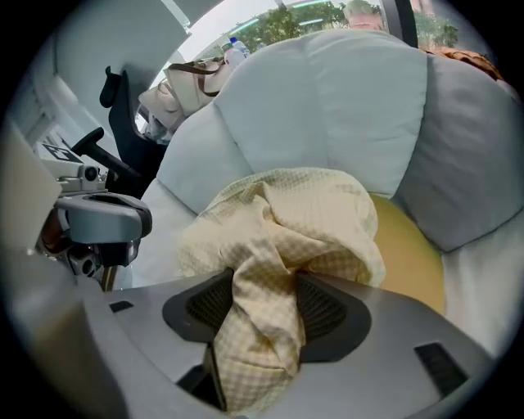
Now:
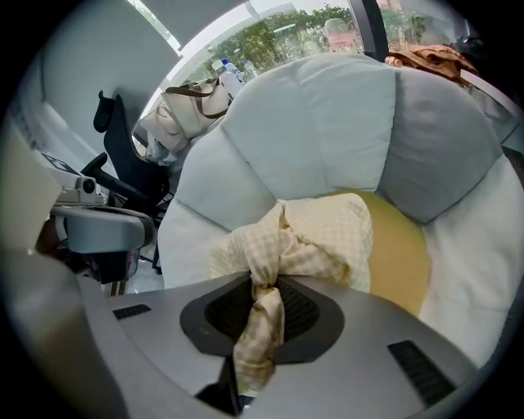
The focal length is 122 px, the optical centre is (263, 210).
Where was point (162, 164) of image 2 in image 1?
[160, 142]
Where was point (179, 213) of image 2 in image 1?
[158, 194]
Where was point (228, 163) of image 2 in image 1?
[214, 142]
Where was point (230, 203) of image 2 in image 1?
[209, 188]
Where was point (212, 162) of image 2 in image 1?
[197, 140]
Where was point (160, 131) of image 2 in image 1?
[159, 108]
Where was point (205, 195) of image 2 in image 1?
[184, 176]
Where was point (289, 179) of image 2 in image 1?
[283, 167]
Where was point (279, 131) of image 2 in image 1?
[277, 107]
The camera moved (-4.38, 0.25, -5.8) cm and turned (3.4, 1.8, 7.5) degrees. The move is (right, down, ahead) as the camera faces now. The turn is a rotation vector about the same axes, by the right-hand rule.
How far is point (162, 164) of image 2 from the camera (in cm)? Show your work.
Match in image 1: (160, 142)
Lens distortion: too large to triangulate
Estimated depth ≈ 60.0 cm
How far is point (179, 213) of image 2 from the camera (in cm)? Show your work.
Match in image 1: (158, 194)
Lens distortion: too large to triangulate
Estimated depth ≈ 31.1 cm
